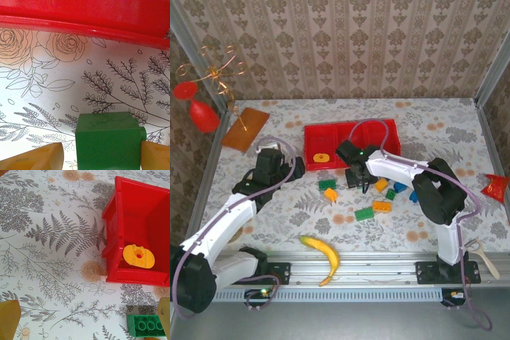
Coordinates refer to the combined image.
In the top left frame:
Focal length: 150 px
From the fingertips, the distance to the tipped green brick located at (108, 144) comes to 8 mm.
